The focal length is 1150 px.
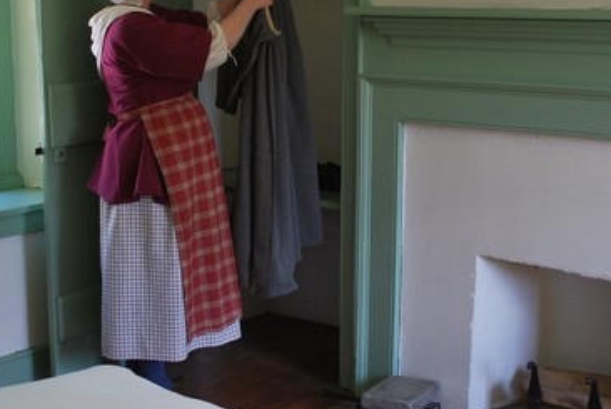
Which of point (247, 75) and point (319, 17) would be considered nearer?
point (247, 75)

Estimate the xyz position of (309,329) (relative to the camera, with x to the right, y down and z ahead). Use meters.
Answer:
(0.02, 0.52, 4.73)

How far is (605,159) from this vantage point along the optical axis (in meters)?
3.27

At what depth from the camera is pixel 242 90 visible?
382 centimetres

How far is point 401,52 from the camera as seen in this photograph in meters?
3.63

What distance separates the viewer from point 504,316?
12.3ft

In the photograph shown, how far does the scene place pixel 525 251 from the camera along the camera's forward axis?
3.49 meters

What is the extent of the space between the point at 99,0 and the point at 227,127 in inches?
42.5

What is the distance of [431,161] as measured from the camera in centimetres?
365

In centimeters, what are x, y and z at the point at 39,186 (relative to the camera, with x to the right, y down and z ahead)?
(-96, -7, 416)

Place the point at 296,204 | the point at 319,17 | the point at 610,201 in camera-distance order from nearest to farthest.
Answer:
the point at 610,201 < the point at 296,204 < the point at 319,17

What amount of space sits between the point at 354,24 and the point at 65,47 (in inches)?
37.1

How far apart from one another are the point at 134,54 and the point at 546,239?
134cm

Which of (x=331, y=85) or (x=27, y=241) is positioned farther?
(x=331, y=85)

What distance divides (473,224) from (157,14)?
1.18 meters

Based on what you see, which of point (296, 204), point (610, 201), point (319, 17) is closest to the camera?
point (610, 201)

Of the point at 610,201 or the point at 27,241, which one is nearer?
the point at 610,201

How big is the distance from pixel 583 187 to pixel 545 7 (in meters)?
0.54

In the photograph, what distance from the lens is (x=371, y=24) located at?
12.0 ft

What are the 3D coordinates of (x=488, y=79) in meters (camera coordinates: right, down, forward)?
(0.55, -0.38, 3.43)

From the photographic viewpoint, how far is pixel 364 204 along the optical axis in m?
3.80

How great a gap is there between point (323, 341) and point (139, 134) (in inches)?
58.0

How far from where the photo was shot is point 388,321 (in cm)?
383
